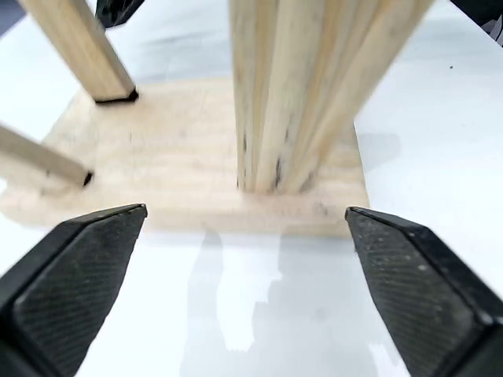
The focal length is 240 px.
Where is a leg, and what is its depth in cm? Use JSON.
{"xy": [67, 21], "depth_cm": 14.9}
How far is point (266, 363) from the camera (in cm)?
11.2
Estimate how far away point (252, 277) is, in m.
0.133
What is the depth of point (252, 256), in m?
0.139
